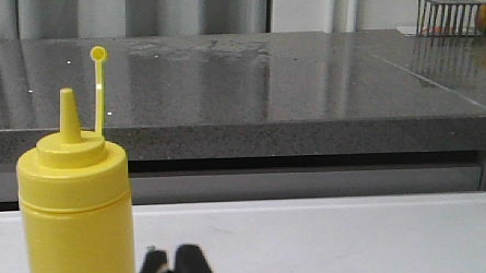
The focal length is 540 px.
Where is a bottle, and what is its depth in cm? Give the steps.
Position in the image: (74, 197)
Endpoints: (24, 222), (130, 208)
Span in the image = √((130 - 24)² + (222 - 208)²) = 107 px
Real span ≈ 5.9 cm
Distance = focal length · real span / span in the image = 540 · 5.9 / 107 = 29.8 cm
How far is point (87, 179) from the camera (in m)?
0.284
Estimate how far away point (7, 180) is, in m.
0.606
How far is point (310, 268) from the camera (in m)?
0.485
